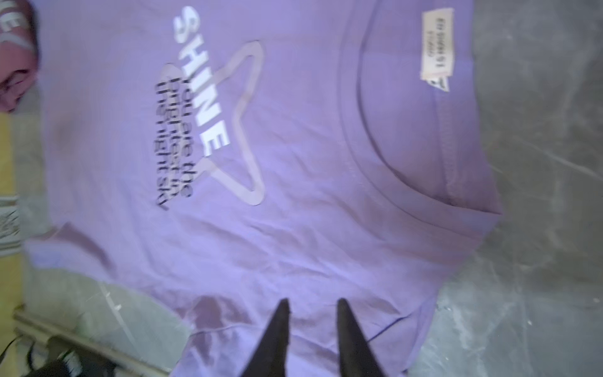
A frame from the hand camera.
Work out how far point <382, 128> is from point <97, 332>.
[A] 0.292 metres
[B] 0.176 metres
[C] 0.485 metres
C
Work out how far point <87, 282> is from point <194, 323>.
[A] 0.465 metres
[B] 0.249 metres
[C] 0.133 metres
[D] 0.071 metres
B
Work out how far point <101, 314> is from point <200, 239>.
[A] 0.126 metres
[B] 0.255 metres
B
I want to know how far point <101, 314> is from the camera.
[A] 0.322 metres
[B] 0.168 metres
A
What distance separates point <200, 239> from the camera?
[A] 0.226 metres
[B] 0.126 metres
A
